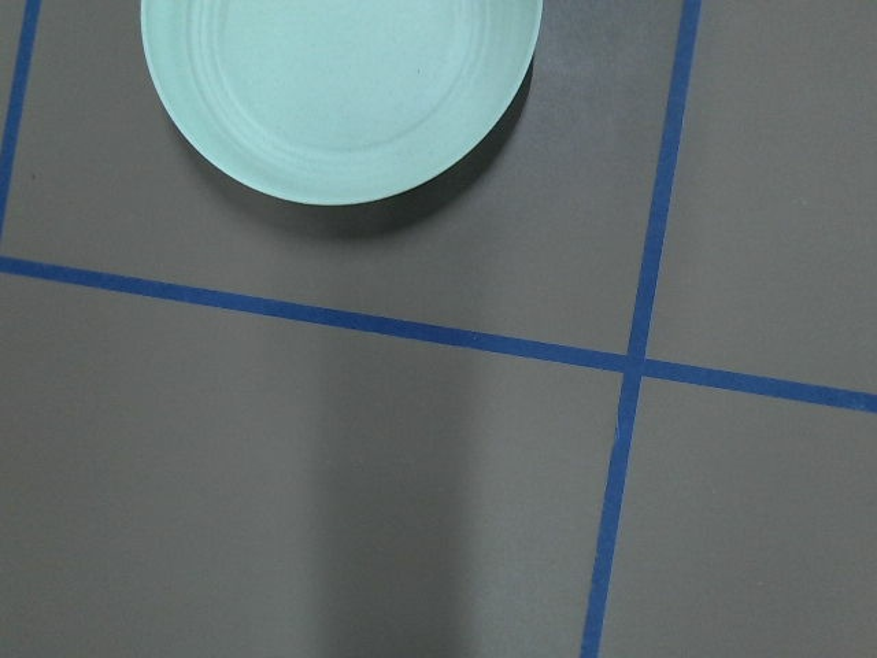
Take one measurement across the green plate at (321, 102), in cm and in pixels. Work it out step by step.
Physical span ≈ 20.0 cm
Edges: (163, 102), (510, 102)
Span in pixels = 510 − 163 = 347 px
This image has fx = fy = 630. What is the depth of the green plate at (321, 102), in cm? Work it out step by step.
Depth = focal length × physical span / span in pixels = 630 × 20.0 / 347 = 36.3 cm
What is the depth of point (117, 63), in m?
0.400
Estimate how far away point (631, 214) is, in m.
0.369
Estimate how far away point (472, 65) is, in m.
0.369
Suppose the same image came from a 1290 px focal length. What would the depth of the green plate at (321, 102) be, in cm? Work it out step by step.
Depth = focal length × physical span / span in pixels = 1290 × 20.0 / 347 = 74.4 cm
